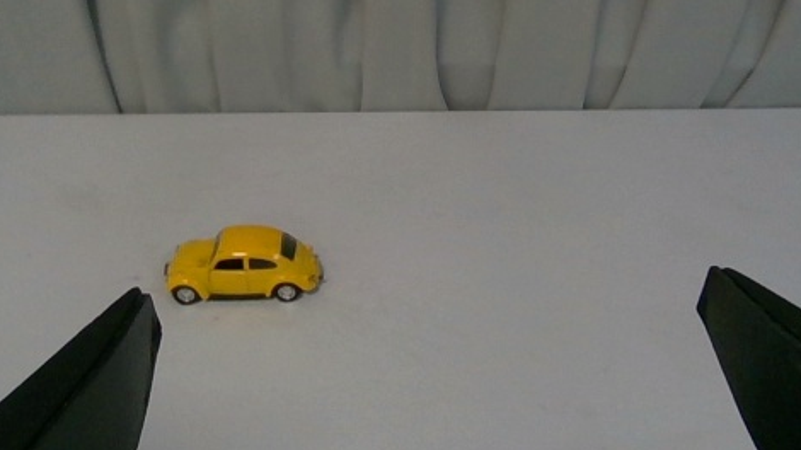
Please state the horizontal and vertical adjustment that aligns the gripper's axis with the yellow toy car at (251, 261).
left: 6.9 cm / down: 21.8 cm
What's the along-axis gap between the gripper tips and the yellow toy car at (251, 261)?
approximately 26.6 cm
